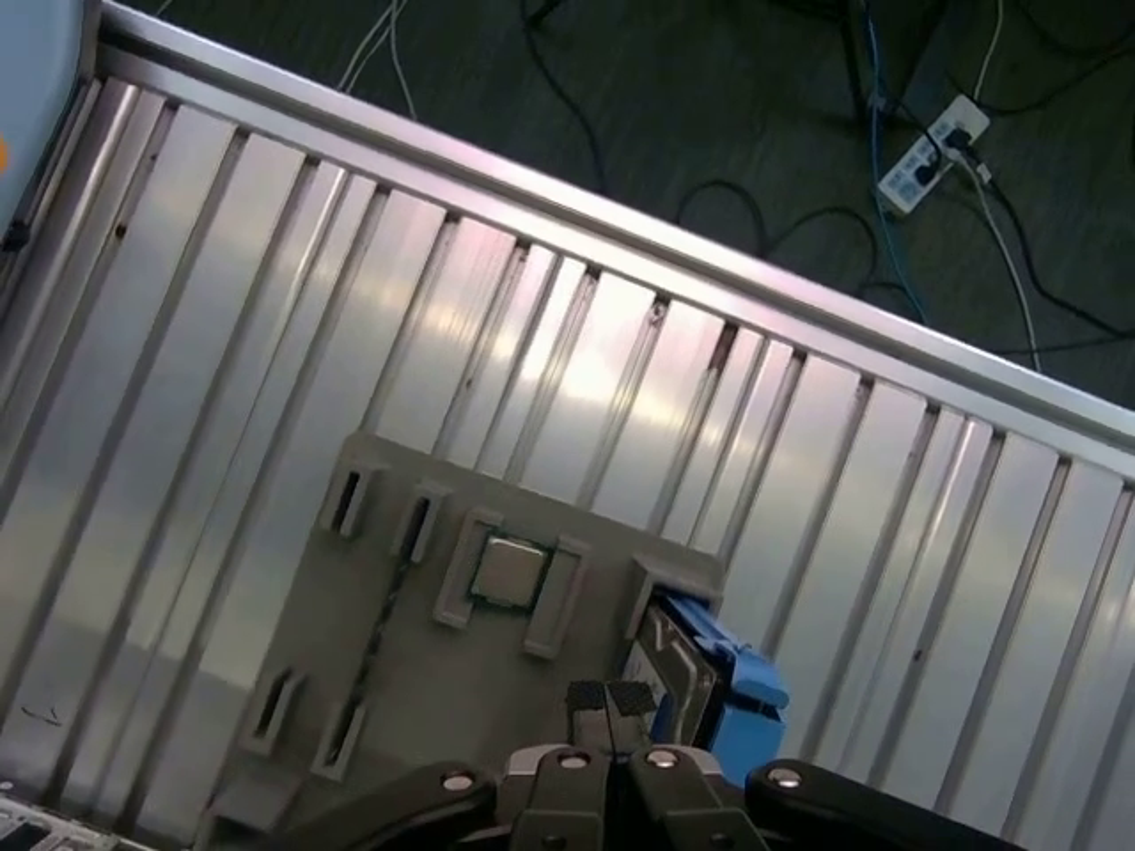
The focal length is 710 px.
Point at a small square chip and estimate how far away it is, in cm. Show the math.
Pixel: (509, 569)
Edges: (498, 605), (520, 540)
Apparent span = sqrt((520 - 498)^2 + (605 - 540)^2) = 69 px
Physical span: about 3.5 cm
Depth = focal length * physical span / apparent span = 710 * 3.5 / 69 = 36.0 cm
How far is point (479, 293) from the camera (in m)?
0.37
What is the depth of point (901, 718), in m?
0.38
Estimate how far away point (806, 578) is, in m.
0.38
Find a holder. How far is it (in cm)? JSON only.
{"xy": [382, 656], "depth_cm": 35.7}
